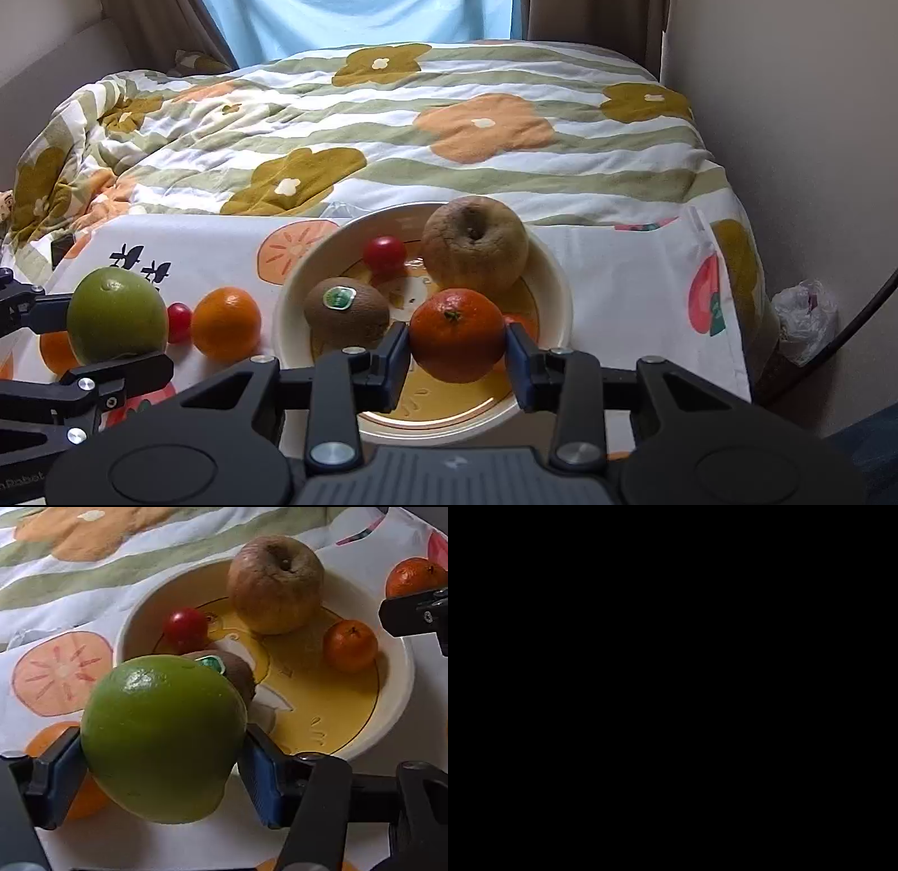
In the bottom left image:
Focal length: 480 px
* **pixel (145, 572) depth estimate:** 72.2 cm
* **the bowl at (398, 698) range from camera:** 28.7 cm
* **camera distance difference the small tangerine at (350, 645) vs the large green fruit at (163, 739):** 19.1 cm
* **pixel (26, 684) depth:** 33.7 cm
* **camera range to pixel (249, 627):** 34.3 cm
